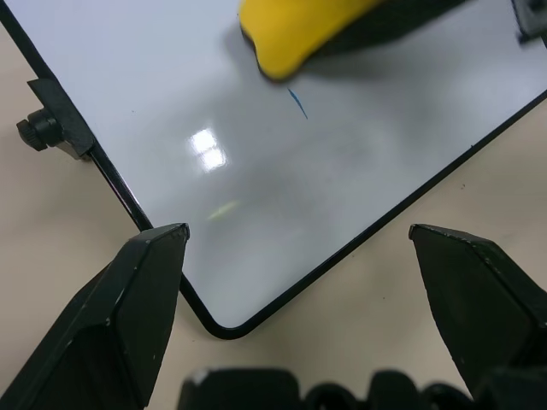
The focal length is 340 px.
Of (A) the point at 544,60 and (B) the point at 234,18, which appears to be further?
(A) the point at 544,60

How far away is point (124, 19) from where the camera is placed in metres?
0.139

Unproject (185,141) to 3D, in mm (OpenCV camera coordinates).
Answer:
(-37, -28, 144)

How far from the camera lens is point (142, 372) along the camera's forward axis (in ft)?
0.222

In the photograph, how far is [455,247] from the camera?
0.082 m

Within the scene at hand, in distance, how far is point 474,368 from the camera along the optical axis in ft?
0.239

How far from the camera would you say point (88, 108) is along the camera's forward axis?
0.133 m

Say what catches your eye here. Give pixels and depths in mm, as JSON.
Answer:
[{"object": "small black knob", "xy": [39, 133], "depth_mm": 125}]

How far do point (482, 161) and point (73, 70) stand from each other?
8.29 inches

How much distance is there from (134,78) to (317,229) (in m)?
0.103

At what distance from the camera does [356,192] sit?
16.7 cm

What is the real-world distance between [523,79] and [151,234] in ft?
0.807

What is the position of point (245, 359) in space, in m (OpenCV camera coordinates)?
(-0.011, 0.065, 0.143)

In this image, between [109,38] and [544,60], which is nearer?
[109,38]

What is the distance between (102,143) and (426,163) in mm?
158

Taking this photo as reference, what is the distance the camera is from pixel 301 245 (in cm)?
15.6

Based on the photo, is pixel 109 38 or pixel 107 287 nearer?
pixel 107 287

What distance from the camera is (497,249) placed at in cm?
7.5
